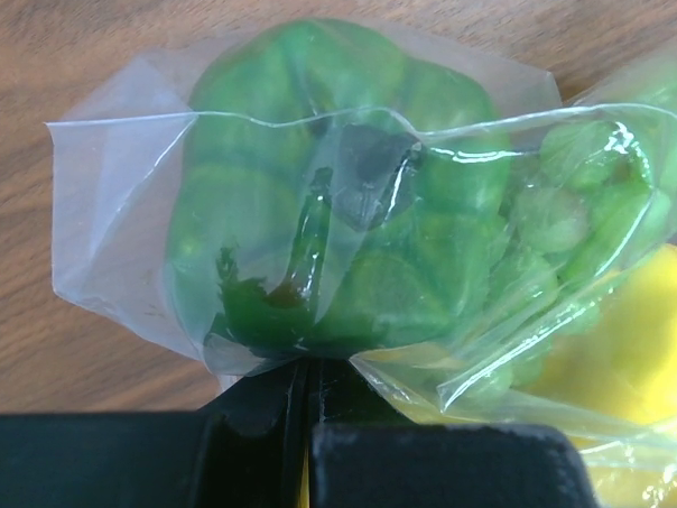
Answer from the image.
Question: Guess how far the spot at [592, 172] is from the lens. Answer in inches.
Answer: I'd estimate 5.7 in.

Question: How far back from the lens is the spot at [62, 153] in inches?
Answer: It's about 6.1 in away.

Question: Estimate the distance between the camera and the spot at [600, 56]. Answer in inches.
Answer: 5.7 in, roughly.

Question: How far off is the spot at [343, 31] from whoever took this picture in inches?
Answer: About 5.4 in.

